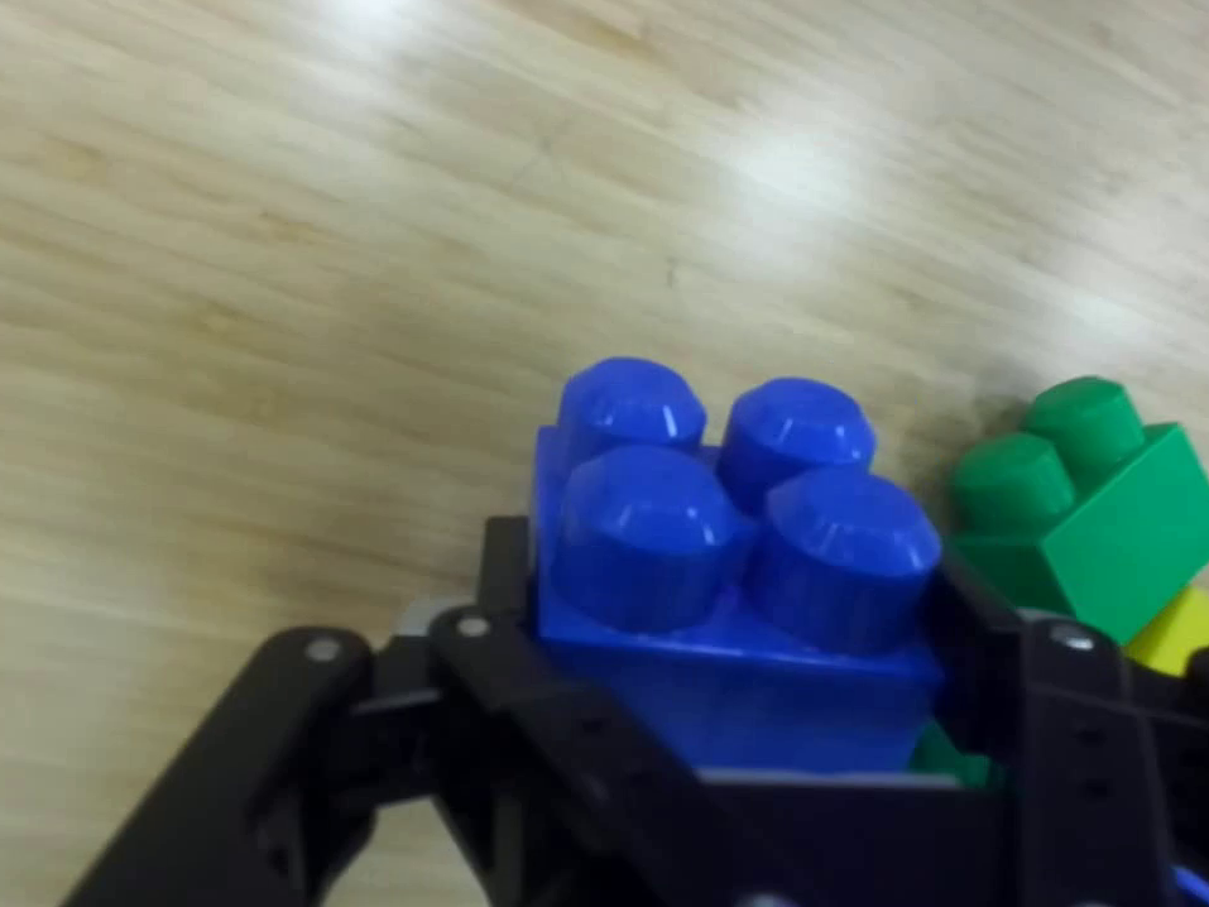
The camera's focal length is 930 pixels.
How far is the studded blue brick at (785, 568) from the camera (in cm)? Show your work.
Actual span ~ 5.8 cm
Opposite edges: (536, 556), (927, 576)
Span in the image = sqrt((927 - 536)**2 + (576 - 556)**2) = 392 px
Depth = focal length * actual span / span in the image = 930 * 5.8 / 392 = 13.8 cm
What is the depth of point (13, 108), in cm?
18.7
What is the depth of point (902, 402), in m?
0.260
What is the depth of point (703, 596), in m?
0.135
